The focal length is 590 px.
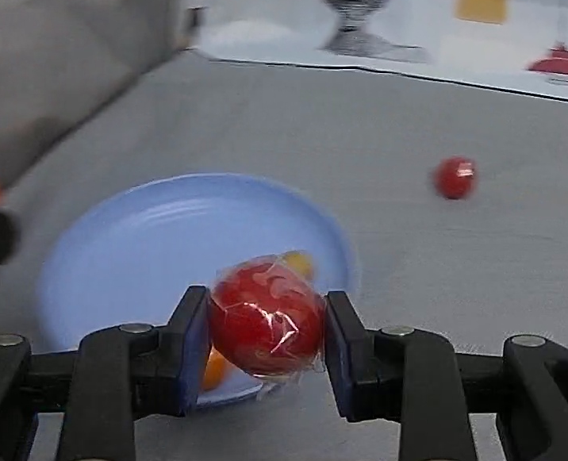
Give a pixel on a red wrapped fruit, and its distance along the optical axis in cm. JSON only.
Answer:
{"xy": [265, 320], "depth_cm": 12.6}

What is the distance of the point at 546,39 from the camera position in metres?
0.608

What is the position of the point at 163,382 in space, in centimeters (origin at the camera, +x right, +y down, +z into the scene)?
(-2.0, 2.6, 9.7)

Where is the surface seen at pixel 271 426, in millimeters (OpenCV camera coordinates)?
(-6, 107, 312)

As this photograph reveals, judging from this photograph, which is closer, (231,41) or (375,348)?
(375,348)

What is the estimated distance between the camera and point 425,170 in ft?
1.584

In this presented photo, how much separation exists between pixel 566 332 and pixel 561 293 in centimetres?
3.4

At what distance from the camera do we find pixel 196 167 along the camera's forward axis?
0.497 m

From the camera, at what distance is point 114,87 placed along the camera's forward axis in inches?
21.23

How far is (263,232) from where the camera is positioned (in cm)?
41.7

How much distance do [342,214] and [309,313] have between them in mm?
323

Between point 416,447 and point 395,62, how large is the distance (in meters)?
0.603

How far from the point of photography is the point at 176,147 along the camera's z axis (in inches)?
20.45

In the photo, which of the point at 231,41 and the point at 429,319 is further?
the point at 231,41

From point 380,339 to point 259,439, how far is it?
223 mm

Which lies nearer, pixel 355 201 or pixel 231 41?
pixel 355 201

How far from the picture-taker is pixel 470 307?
369mm

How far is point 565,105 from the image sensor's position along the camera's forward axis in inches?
21.23
